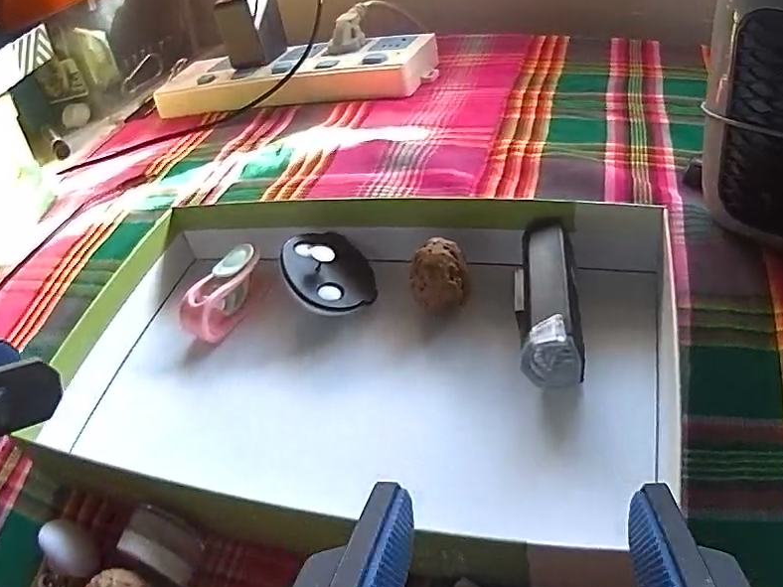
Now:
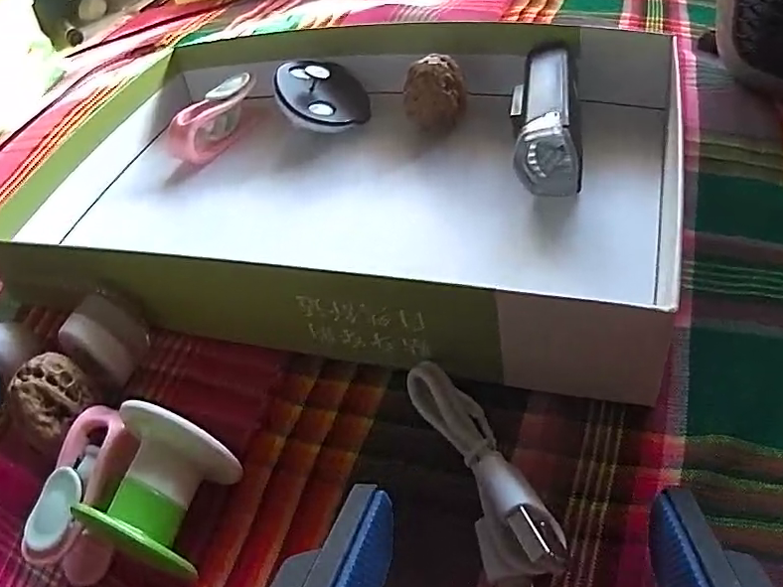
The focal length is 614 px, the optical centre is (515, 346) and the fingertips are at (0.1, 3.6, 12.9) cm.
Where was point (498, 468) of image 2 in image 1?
out of view
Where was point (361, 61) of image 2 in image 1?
[363, 232]
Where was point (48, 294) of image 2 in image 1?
[90, 488]
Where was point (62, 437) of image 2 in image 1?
out of view
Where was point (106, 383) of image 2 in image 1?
out of view
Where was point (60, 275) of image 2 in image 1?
[105, 482]
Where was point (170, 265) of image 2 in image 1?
[218, 497]
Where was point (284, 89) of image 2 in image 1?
[290, 269]
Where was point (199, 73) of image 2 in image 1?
[200, 233]
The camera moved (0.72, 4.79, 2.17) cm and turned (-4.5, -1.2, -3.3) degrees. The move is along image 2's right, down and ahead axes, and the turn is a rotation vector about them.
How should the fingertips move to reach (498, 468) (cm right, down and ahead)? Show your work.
In image 1: out of view, so can't triangulate
Depth by eye ≈ 12.3 cm
Right of the camera = (x - centre x) · depth / focal length = (498 - 515) · 12.3 / 614 = -0.3 cm
Down from the camera = (y - centre y) · depth / focal length = (468 - 346) · 12.3 / 614 = 2.4 cm
From the fingertips = (right, down, depth) - fingertips = (-0.3, 2.4, 12.3) - (0.1, 3.6, 12.9) = (-0.4, -1.2, -0.6) cm
Between the fingers? maybe
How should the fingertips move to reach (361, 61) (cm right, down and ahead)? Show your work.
In image 1: (363, 232)
Lens distortion: too large to triangulate
Depth by eye ≈ 23.7 cm
Right of the camera ≈ -6.6 cm
Down from the camera ≈ -12.2 cm
From the fingertips = (right, down, depth) - fingertips = (-6.6, -12.2, 23.7) - (0.1, 3.6, 12.9) = (-6.7, -15.8, 10.8) cm
Between the fingers? no
